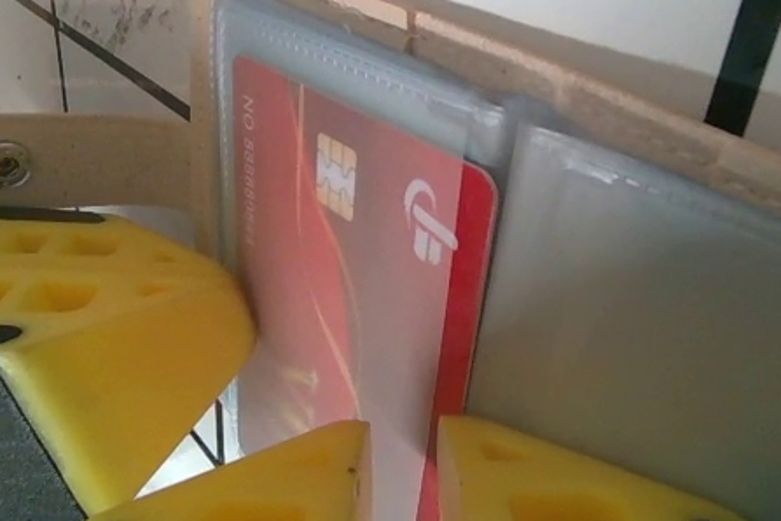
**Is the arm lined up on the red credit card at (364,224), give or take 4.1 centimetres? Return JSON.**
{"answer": true}

